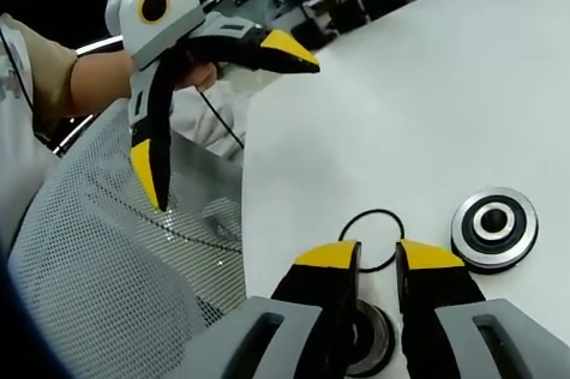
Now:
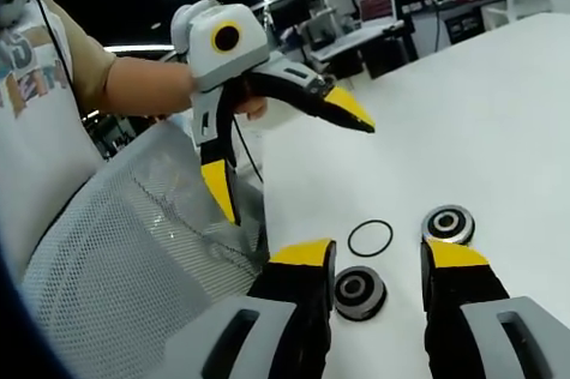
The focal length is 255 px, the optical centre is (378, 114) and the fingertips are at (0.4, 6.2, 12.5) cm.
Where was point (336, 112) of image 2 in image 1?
[277, 57]
